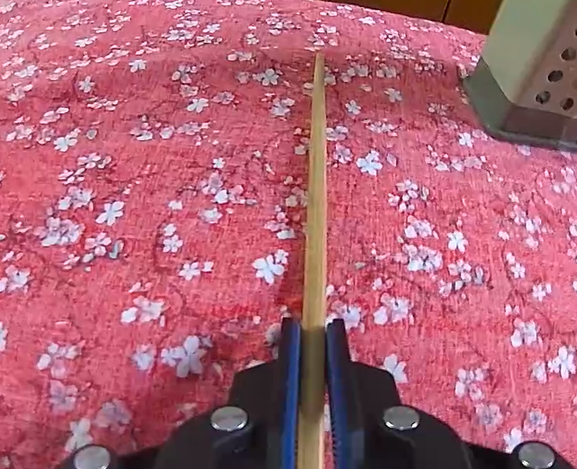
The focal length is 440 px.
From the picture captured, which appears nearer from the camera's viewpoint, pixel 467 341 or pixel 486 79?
pixel 467 341

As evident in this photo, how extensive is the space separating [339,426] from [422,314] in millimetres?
74

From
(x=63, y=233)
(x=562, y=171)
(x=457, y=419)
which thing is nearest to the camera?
(x=457, y=419)

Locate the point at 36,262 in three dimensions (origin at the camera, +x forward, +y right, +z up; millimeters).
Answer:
(133, -86, -10)

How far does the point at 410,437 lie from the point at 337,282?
78 mm

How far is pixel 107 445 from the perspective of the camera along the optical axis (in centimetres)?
10.3

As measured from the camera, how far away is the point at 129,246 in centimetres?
14.2

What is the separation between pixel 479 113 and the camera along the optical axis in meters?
0.221

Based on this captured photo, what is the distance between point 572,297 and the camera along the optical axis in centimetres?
15.1

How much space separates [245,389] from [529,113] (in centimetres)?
20.1

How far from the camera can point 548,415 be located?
4.72 inches

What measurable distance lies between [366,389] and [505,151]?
0.169 m

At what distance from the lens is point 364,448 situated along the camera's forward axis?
7.0cm

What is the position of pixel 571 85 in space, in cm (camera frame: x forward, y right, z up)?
(18.4, 14.6, 7.7)

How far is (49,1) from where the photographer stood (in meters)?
0.252

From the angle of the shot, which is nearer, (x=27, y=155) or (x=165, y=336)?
(x=165, y=336)

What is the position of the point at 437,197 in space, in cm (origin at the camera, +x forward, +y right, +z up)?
(17.6, 6.2, 1.5)

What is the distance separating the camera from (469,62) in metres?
0.256

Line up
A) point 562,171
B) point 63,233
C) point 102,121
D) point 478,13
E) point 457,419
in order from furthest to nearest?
point 478,13, point 562,171, point 102,121, point 63,233, point 457,419

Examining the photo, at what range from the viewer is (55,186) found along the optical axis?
15.3cm

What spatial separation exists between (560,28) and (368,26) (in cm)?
13.8

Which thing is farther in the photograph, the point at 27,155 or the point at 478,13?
the point at 478,13

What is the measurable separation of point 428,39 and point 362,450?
0.271 metres
